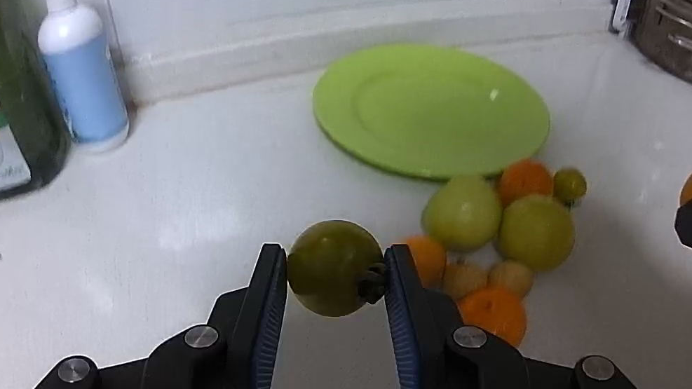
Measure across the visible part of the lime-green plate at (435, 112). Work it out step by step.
Real size ~ 21.8 cm
Opposite edges: (313, 94), (548, 129)
Size in the image = sqrt((548 - 313)**2 + (129 - 94)**2) = 238 px
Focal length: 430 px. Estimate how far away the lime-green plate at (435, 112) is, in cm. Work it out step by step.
Depth = focal length * real size / size in the image = 430 * 21.8 / 238 = 39.4 cm
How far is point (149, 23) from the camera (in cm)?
39.9
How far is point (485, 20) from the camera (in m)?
0.516
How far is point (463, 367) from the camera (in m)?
0.068
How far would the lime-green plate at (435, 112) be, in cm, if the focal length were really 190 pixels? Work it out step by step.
Depth = focal length * real size / size in the image = 190 * 21.8 / 238 = 17.4 cm
